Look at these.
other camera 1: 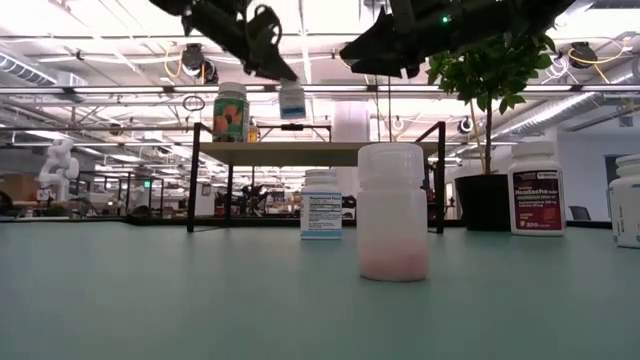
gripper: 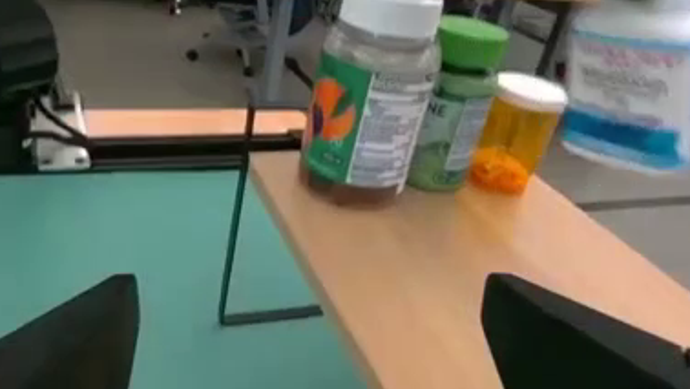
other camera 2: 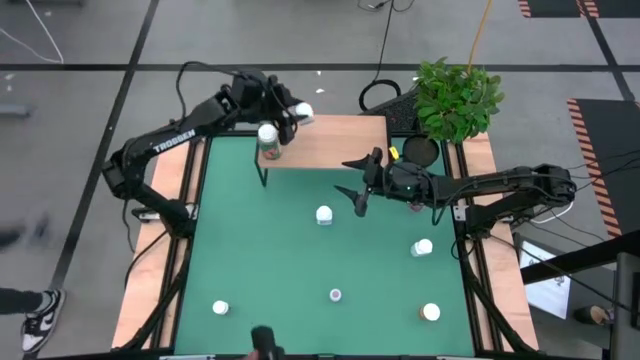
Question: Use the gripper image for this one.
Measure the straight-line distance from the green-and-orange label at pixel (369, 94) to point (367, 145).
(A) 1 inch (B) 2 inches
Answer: A

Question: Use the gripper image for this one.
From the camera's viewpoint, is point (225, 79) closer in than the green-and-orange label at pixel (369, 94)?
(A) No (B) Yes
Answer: A

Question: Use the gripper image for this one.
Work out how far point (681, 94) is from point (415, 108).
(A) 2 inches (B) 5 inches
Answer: B

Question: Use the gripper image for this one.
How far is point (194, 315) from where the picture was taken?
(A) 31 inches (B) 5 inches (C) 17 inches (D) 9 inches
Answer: C

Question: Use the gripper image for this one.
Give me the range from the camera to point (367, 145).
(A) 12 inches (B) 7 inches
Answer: A

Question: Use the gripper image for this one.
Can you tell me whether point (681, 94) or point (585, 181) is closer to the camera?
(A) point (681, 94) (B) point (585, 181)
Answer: A

